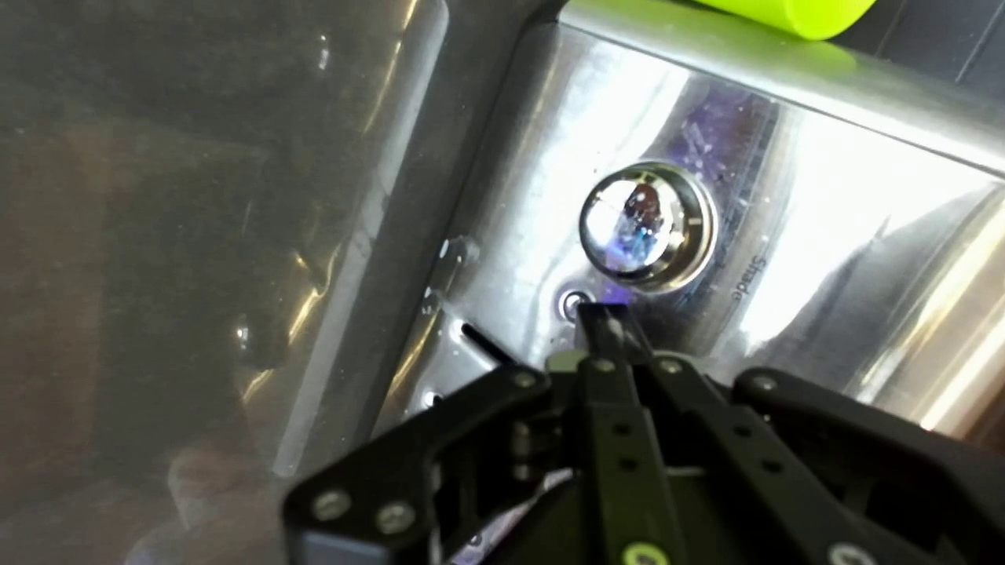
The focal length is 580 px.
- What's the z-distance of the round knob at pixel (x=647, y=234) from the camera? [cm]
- Close to 16.7 cm.
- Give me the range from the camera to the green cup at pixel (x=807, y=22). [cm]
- 16.0 cm.
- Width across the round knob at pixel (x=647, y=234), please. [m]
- roughly 0.039 m
